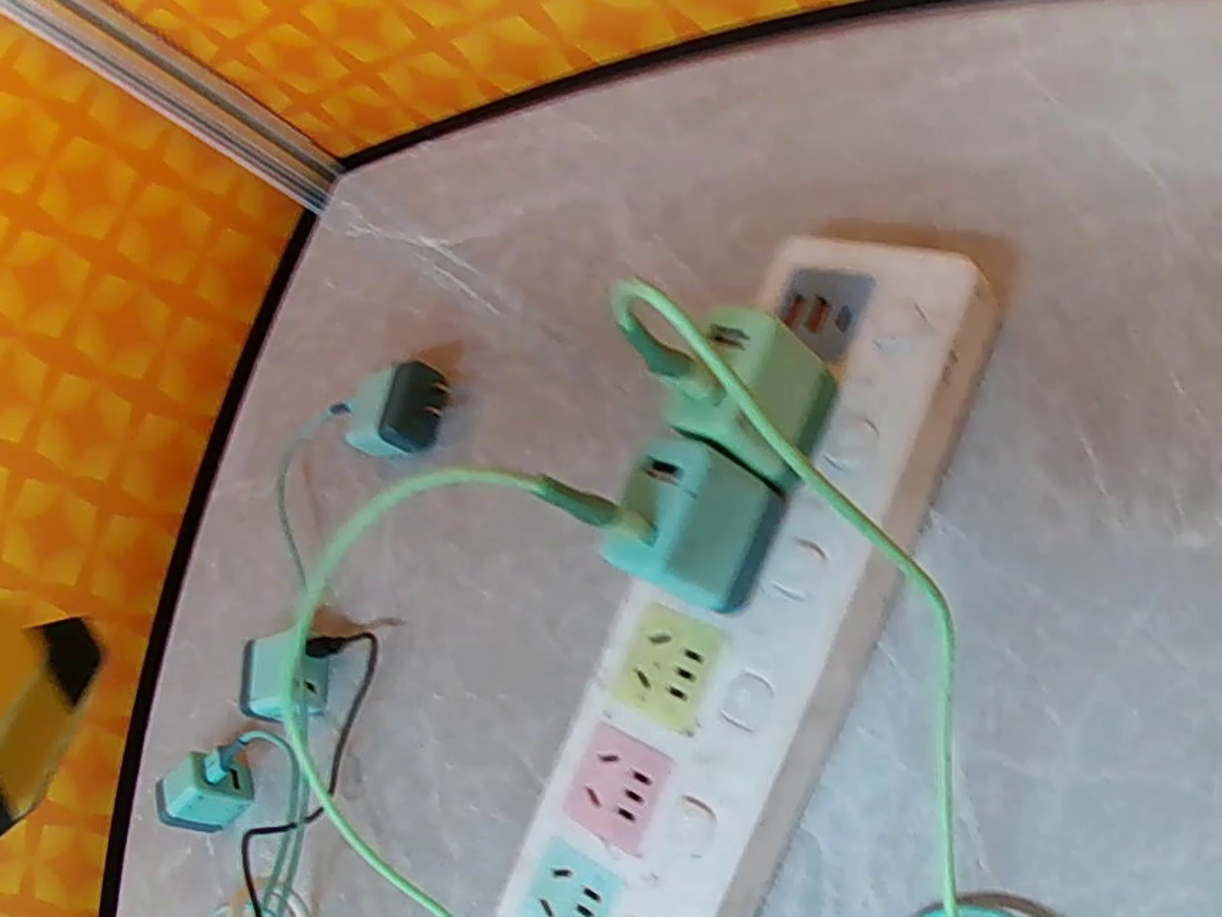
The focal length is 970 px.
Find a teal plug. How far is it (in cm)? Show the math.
Position in the image: (701, 533)
Edges: (664, 591), (723, 456)
Apparent size = √((723 - 664)² + (591 - 456)²) = 147 px
Real size ≈ 4.0 cm
Depth = focal length · real size / apparent size = 970 · 4.0 / 147 = 26.4 cm
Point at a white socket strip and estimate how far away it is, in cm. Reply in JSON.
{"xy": [708, 720], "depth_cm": 28.6}
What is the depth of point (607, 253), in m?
0.427
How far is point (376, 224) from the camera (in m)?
0.565
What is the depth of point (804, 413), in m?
0.281
